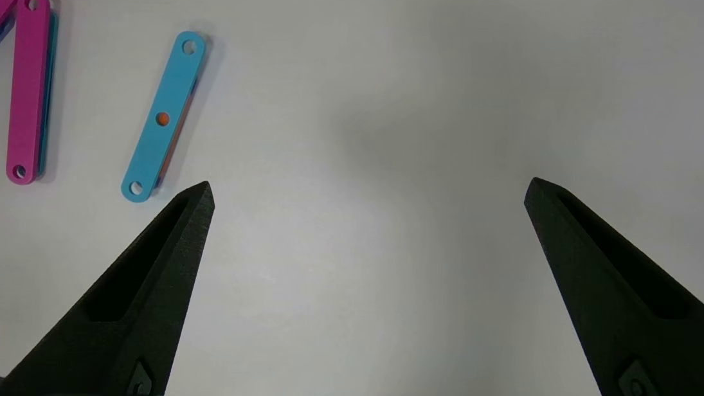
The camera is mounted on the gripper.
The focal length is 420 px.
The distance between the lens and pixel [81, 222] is 29.4 cm.
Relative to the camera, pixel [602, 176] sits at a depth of 28.7 cm.
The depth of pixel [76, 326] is 7.6 cm.
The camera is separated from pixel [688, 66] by 28.2 cm.
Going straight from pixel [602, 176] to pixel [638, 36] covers 9.2 cm.
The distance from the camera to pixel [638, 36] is 28.1 cm.
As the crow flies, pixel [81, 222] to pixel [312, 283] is 17.3 cm.
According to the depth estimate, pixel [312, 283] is 29.5 cm from the camera.
